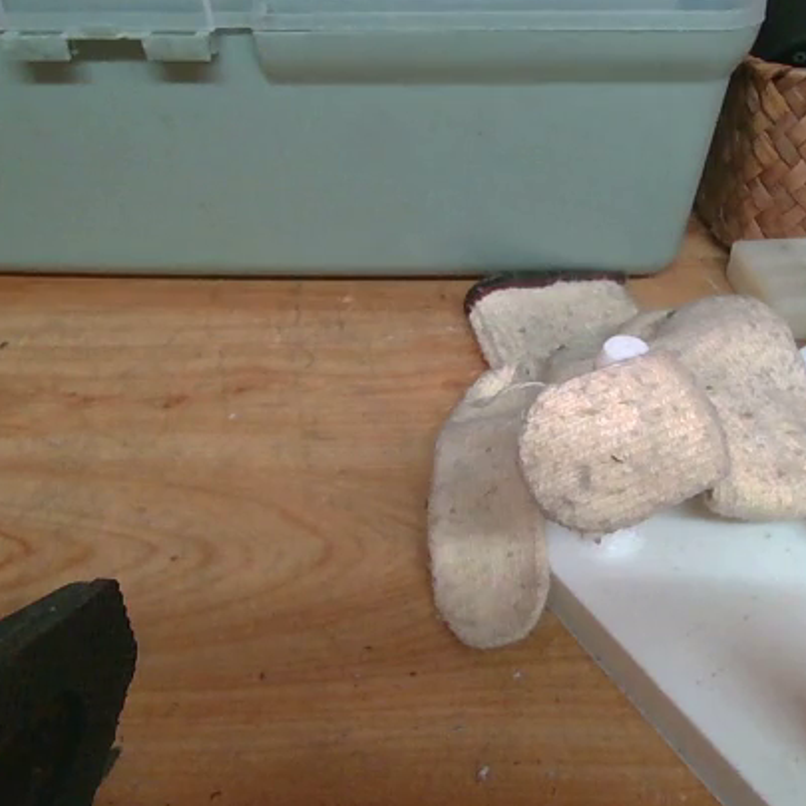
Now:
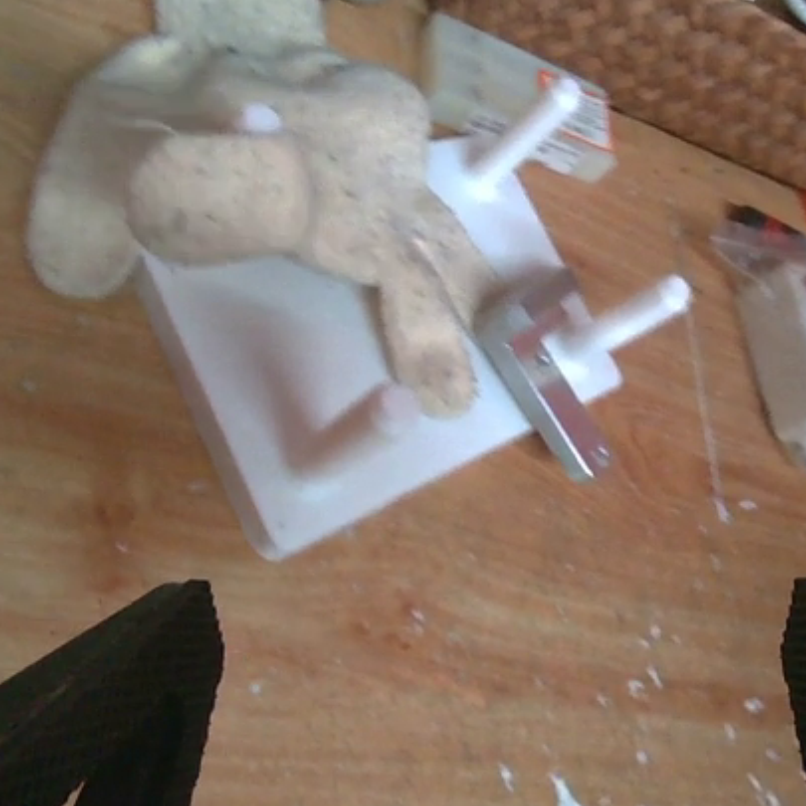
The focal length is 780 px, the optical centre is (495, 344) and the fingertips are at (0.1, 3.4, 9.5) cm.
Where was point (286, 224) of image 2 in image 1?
[699, 446]
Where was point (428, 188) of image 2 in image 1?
out of view
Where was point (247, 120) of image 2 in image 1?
[612, 353]
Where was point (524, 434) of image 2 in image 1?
out of view
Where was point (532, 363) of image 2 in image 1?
out of view
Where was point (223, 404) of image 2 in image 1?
[721, 730]
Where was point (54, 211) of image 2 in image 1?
[453, 560]
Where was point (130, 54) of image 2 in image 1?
[474, 393]
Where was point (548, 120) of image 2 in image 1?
out of view
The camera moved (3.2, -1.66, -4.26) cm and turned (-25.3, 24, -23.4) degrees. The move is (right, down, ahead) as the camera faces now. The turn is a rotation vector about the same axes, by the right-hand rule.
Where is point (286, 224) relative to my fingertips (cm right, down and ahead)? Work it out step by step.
In image 1: (699, 446)
Lens distortion: small
Without the rotation = (699, 446) rotated by (25.3, -24, 23.4) degrees = (386, 105)
Shift in y = 105 - 224 = -119 px
Pixels from centre = 105 - 344 = -239 px
Depth = (focal length * move down - pixels from centre * move ahead) / shift = (780 * (-1.66) - (-239) * (-4.26)) / (-119) = (-1294.8 - 1018.14) / (-119) = -2312.94 / (-119) = 19.4 cm
Right of the camera = (x - centre x) * depth / focal length = (286 - 495) * 19.4 / 780 = -5.2 cm
Down from the camera = (y - centre y) * depth / focal length = (224 - 344) * 19.4 / 780 = -3.0 cm
Offset = (right, down, depth) - fingertips = (-5.2, -3.0, 19.4) - (0.1, 3.4, 9.5) = (-5.3, -6.4, 9.9) cm
Is that point where the fingertips would close? no
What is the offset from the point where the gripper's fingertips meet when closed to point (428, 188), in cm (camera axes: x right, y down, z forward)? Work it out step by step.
In image 1: out of view, so can't triangulate
Estimated depth ≈ 29.6 cm
Right of the camera = (x - centre x) * depth / focal length = (428 - 495) * 29.6 / 780 = -2.5 cm
Down from the camera = (y - centre y) * depth / focal length = (188 - 344) * 29.6 / 780 = -5.9 cm
Offset = (right, down, depth) - fingertips = (-2.5, -5.9, 29.6) - (0.1, 3.4, 9.5) = (-2.6, -9.3, 20.1) cm
Is that point where the fingertips would close? no
